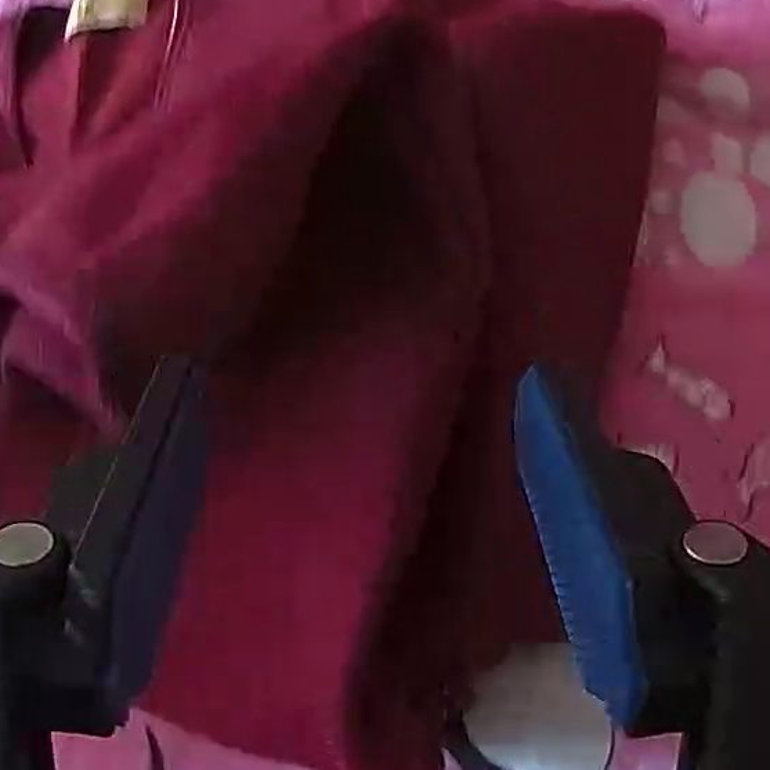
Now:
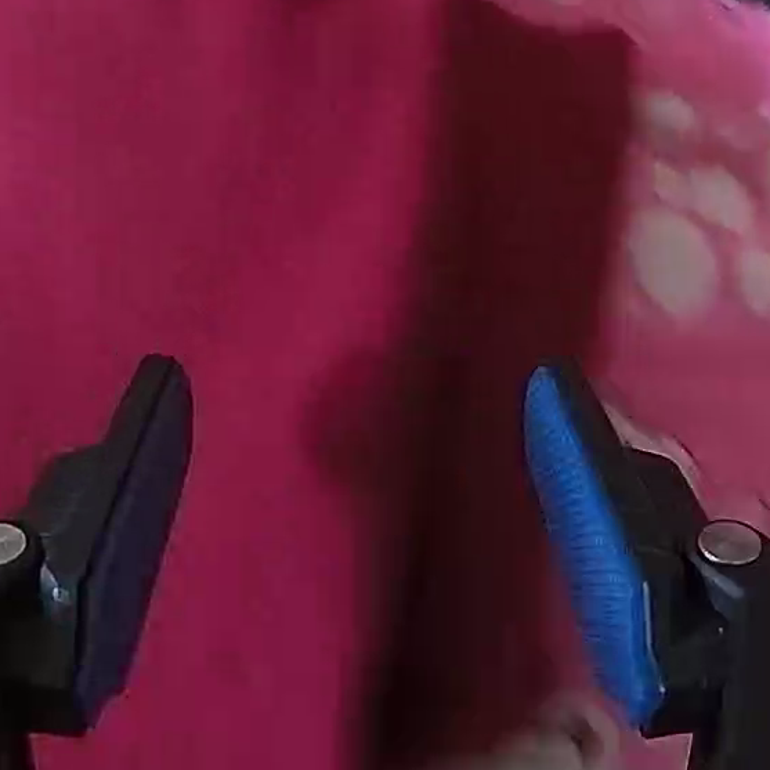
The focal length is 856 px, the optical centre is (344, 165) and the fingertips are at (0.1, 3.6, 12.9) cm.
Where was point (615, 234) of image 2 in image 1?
[654, 203]
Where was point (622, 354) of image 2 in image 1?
[662, 310]
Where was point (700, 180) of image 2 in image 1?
[757, 147]
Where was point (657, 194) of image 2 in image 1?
[713, 162]
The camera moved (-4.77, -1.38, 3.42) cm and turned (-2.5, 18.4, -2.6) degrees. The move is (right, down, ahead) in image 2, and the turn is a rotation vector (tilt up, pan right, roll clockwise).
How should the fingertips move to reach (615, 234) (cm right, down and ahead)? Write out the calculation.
Match in image 1: (654, 203)
Lens distortion: small
Corrected for the turn = (654, 203) rotated by (2.5, -18.4, 2.6) degrees = (365, 171)
Disparity in x = 365 - 615 = -250 px
Pixels from centre = 365 - 344 = 21 px
Depth = (focal length * move right - pixels from centre * move ahead) / disparity = (856 * (-4.77) - 21 * 3.42) / (-250) = (-4083.12 - 71.82) / (-250) = -4154.94 / (-250) = 16.6 cm
Right of the camera ≈ 5.5 cm
Down from the camera ≈ 1.4 cm
Offset = (right, down, depth) - fingertips = (5.5, 1.4, 16.6) - (0.1, 3.6, 12.9) = (5.4, -2.2, 3.7) cm
If I closed now, would that point be between the fingertips? no
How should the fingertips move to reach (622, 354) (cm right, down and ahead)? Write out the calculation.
Match in image 1: (662, 310)
Lens distortion: noticeable, but triangulation still works here
Corrected for the turn = (662, 310) rotated by (2.5, -18.4, 2.6) degrees = (367, 271)
Disparity in x = 367 - 622 = -255 px
Pixels from centre = 367 - 344 = 23 px
Depth = (focal length * move right - pixels from centre * move ahead) / disparity = (856 * (-4.77) - 23 * 3.42) / (-255) = (-4083.12 - 78.66) / (-255) = -4161.78 / (-255) = 16.3 cm
Right of the camera ≈ 5.6 cm
Down from the camera ≈ 3.8 cm
Offset = (right, down, depth) - fingertips = (5.6, 3.8, 16.3) - (0.1, 3.6, 12.9) = (5.5, 0.2, 3.4) cm
If I closed now, would that point be between the fingertips? no
